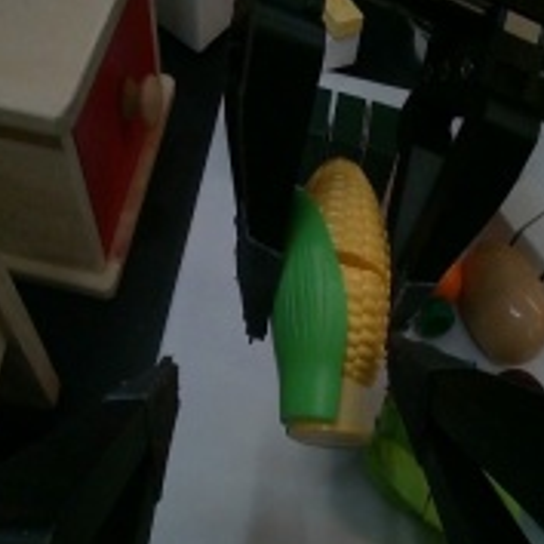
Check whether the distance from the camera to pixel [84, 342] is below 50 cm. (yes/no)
Yes

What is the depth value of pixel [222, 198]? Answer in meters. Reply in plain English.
Measured from the camera, pixel [222, 198] is 0.302 m away.

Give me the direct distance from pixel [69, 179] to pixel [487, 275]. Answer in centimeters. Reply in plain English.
A straight line from pixel [69, 179] to pixel [487, 275] would be 21.2 cm long.

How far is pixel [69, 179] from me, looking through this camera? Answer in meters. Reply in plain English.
The camera sees pixel [69, 179] at a depth of 0.220 m.

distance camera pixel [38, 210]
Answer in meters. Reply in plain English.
From the lens, pixel [38, 210] is about 0.237 m away.

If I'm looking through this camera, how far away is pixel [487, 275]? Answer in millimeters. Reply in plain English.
The camera sees pixel [487, 275] at a depth of 254 mm.

